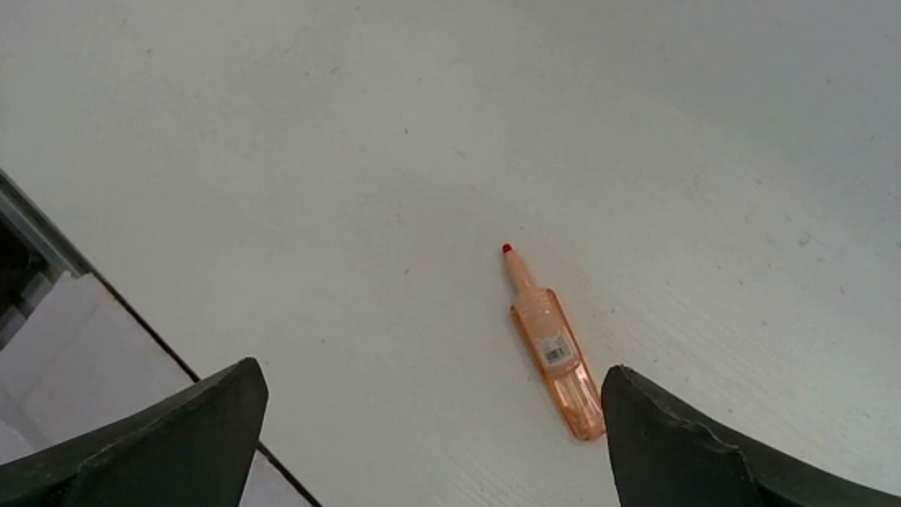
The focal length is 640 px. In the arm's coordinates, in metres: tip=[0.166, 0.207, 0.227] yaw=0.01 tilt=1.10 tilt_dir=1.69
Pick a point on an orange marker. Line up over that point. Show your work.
Orange marker: at (558, 349)
Spot straight below the gripper: (525, 417)
Error right in the image ≈ 0.019 m
Error up in the image ≈ 0.036 m
Image right, in the arm's axes = (cos(yaw), sin(yaw)) = (cos(0.01), sin(0.01)) = (1.000, 0.010)
Image up, in the arm's axes = (-sin(yaw), cos(yaw)) = (-0.010, 1.000)
Move = error right × image right + error up × image up = 0.019 × (1.000, 0.010) + 0.036 × (-0.010, 1.000) = (0.019, 0.036) m
Target = tip + move = (0.166, 0.207) + (0.019, 0.036) = (0.185, 0.243) m
Length of the move = √(0.019² + 0.036²) = 0.041 m
Lined up already (within 0.02 m)? 0.041 ≥ 0.02, so no
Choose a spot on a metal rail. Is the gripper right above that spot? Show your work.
Metal rail: at (26, 216)
Spot straight below the gripper: (525, 417)
Error right in the image ≈ -0.352 m
Error up in the image ≈ 0.139 m
Image right, in the arm's axes = (cos(yaw), sin(yaw)) = (cos(0.01), sin(0.01)) = (1.000, 0.010)
Image up, in the arm's axes = (-sin(yaw), cos(yaw)) = (-0.010, 1.000)
Move = error right × image right + error up × image up = -0.352 × (1.000, 0.010) + 0.139 × (-0.010, 1.000) = (-0.353, 0.135) m
Target = tip + move = (0.166, 0.207) + (-0.353, 0.135) = (-0.187, 0.342) m
Length of the move = √((-0.353)² + 0.135²) = 0.378 m
Lined up (within 0.02 m)? 0.378 ≥ 0.02, so no
